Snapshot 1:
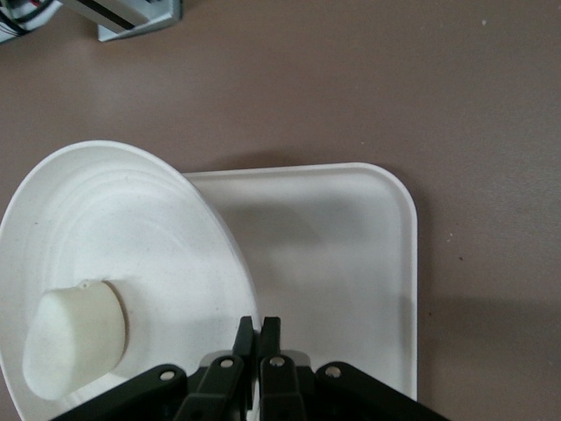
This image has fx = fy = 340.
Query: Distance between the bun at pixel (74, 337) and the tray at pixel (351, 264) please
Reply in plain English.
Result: 170 mm or so.
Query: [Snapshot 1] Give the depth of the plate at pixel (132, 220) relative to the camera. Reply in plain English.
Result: 218 mm or so.
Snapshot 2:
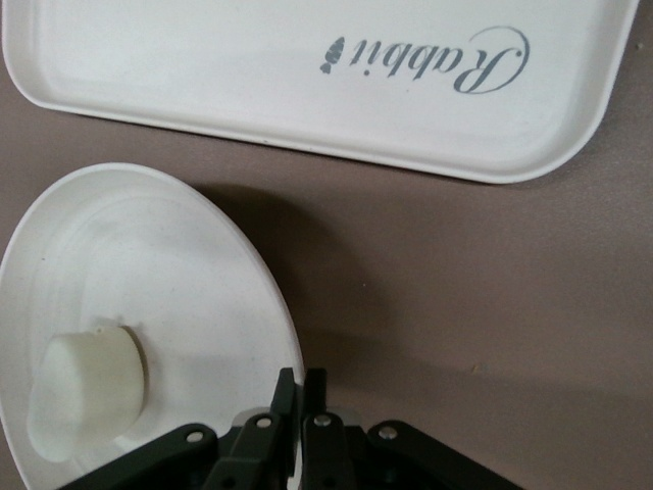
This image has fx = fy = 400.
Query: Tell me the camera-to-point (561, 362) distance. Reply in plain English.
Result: Depth: 171 mm.
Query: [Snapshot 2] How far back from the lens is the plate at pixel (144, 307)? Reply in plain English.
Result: The plate at pixel (144, 307) sits about 221 mm away.
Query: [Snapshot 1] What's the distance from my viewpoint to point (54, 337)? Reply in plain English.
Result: I'd say 199 mm.
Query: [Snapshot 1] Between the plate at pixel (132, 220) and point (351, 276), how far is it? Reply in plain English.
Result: It's about 143 mm.
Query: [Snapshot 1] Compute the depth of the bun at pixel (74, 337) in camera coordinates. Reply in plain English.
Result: Approximately 199 mm.
